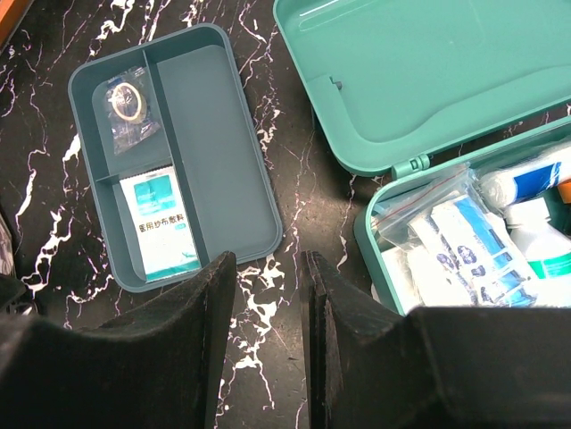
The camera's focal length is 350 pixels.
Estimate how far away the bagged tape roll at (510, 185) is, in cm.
26.0
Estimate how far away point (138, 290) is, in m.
0.310
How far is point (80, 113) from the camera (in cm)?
32.3
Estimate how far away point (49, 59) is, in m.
0.353
